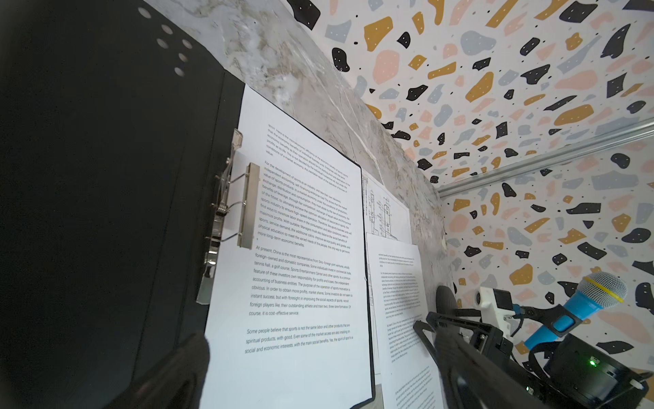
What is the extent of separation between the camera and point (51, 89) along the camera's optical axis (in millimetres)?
128

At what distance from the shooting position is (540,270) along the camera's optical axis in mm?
591

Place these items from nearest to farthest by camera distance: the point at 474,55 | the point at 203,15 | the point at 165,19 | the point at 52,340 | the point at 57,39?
the point at 52,340, the point at 57,39, the point at 165,19, the point at 203,15, the point at 474,55

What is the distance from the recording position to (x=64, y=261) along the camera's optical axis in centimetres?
11.7

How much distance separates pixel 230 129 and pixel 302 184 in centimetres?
9.4

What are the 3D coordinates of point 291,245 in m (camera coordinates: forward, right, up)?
(0.234, -0.032, -0.029)

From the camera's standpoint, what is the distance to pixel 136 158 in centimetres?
15.0

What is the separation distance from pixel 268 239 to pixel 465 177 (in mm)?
747

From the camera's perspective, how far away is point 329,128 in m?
0.35

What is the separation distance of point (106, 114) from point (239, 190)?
9.5 centimetres

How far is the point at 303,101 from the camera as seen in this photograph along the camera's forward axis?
1.024ft

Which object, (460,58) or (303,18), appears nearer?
(303,18)

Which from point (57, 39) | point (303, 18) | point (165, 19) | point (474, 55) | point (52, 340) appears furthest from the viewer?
point (474, 55)

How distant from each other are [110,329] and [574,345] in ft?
1.54

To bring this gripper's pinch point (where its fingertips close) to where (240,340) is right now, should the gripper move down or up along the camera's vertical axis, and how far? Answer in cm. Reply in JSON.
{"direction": "down", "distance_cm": 3.8}

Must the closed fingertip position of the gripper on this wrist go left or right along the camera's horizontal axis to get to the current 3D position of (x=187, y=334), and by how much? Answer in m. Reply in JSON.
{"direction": "left", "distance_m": 0.088}

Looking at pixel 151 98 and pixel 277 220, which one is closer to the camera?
pixel 151 98

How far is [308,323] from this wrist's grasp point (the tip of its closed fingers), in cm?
14.3

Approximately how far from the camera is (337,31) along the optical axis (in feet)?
1.28

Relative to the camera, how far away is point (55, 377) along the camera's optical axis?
4.18 inches

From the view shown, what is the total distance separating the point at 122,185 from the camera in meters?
0.14

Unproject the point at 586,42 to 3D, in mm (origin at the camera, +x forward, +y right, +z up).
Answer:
(393, 453, 279)

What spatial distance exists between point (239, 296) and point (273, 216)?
0.246 ft

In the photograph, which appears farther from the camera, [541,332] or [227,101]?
[541,332]

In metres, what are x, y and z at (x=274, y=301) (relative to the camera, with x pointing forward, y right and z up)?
(0.205, -0.043, -0.072)

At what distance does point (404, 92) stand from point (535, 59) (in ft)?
0.75

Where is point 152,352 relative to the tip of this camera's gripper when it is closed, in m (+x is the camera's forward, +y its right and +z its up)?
(0.040, -0.099, -0.024)
